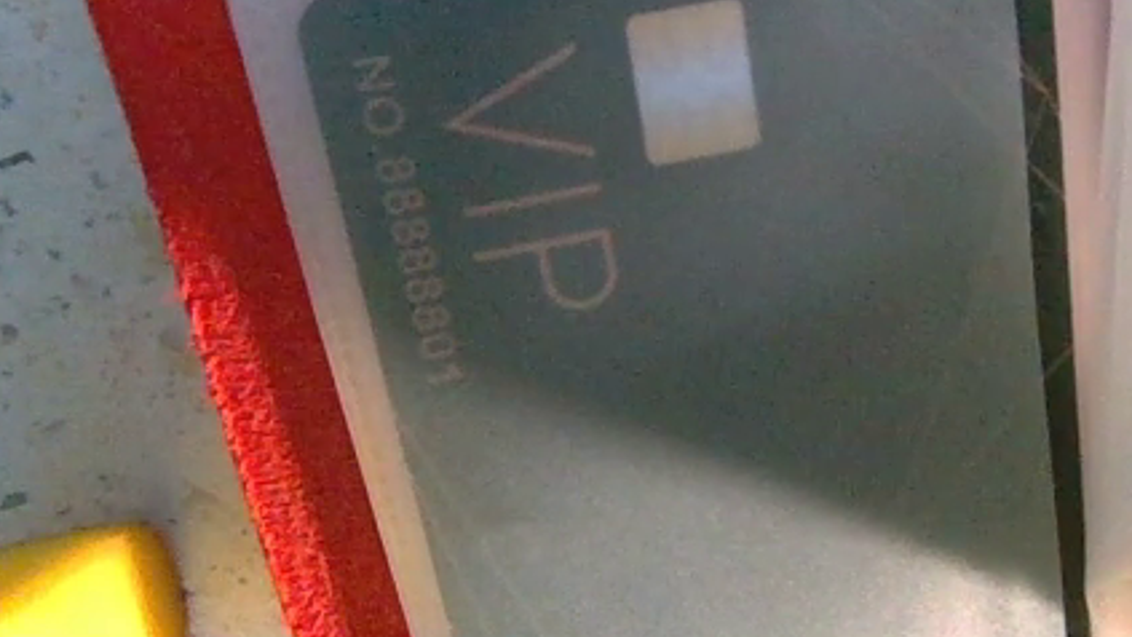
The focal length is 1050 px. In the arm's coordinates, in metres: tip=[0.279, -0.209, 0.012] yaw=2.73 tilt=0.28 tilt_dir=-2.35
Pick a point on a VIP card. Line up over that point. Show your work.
VIP card: at (721, 370)
Spot straight below the gripper: (680, 587)
Gap right in the image: about 0.003 m
Gap up in the image: about 0.023 m
Image right, in the arm's axes = (cos(yaw), sin(yaw)) = (cos(2.73), sin(2.73)) = (-0.916, 0.400)
Image up, in the arm's axes = (-sin(yaw), cos(yaw)) = (-0.400, -0.916)
Move = gap right * image right + gap up * image up = 0.003 * (-0.916, 0.400) + 0.023 * (-0.400, -0.916) = (-0.012, -0.020) m
New position = tip + move = (0.279, -0.209) + (-0.012, -0.020) = (0.267, -0.229) m
Distance to move = sqrt((-0.012)^2 + (-0.020)^2) = 0.023 m
Lined up to begin with (within 0.02 m)? 0.023 >= 0.02, so no
